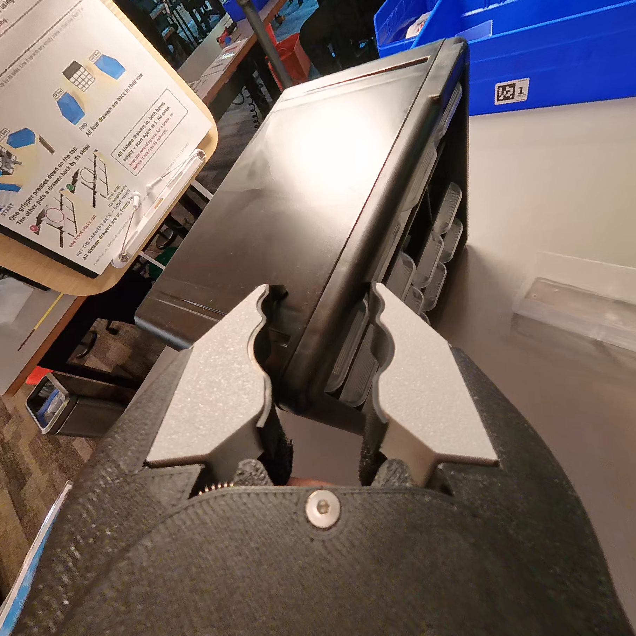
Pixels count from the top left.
camera distance: the spot at pixel (335, 205) less than the spot at pixel (438, 551)? (yes/no)
No.
camera distance: the spot at pixel (409, 367) less than the spot at pixel (283, 374)? (yes/no)
Yes.
camera distance: the spot at pixel (26, 393) less than the spot at pixel (90, 448)? (yes/no)
No.
what is distance between the spot at pixel (26, 393) and the spot at pixel (335, 205)
Reply in plain English.
Just about 349.4 cm.
The spot at pixel (579, 412) is how far from the camera? Reply in plain English.
The spot at pixel (579, 412) sits about 24.0 cm away.
What is the direct line distance between the spot at pixel (90, 448) and the spot at pixel (283, 374)? Reply in plain English.
Around 235.7 cm.
If I drew a straight line from the spot at pixel (409, 367) to the spot at pixel (438, 551), how long would it be? Reply in plain English.
roughly 4.7 cm
